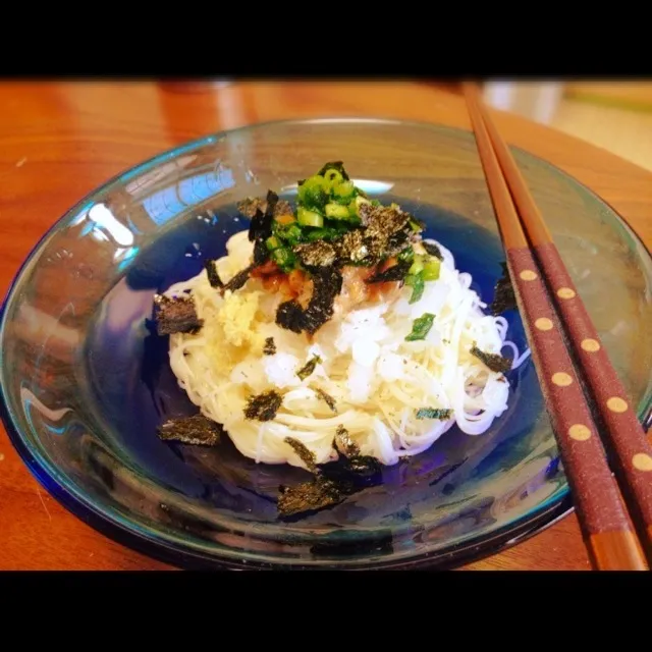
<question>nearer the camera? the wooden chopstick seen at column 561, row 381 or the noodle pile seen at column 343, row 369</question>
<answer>the wooden chopstick</answer>
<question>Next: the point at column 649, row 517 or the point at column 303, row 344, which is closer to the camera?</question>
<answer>the point at column 649, row 517</answer>
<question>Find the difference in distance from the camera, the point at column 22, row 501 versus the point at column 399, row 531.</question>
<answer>around 5.6 cm</answer>
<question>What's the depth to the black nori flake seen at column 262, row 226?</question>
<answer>around 38.7 cm</answer>
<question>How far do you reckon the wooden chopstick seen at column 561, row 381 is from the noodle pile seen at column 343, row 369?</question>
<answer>around 9.2 cm</answer>
